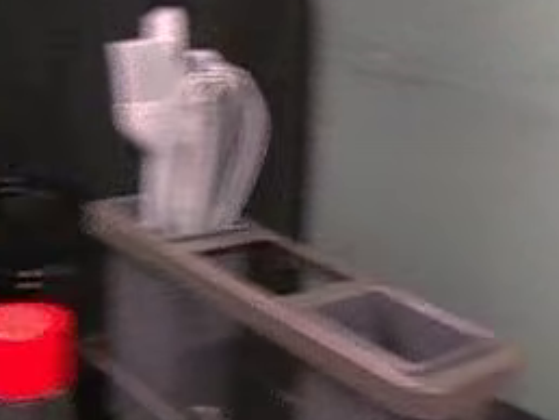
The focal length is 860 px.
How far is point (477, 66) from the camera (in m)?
0.946
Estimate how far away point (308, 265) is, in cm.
39.5
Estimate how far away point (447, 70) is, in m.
0.973
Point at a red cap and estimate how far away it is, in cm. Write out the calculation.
Location: (16, 345)
Endpoints: (18, 304), (18, 399)
Size in pixels = 399 - 304 = 95 px
Physical size ≈ 3.1 cm
Depth = focal length · physical size / size in pixels = 860 · 3.1 / 95 = 28.1 cm
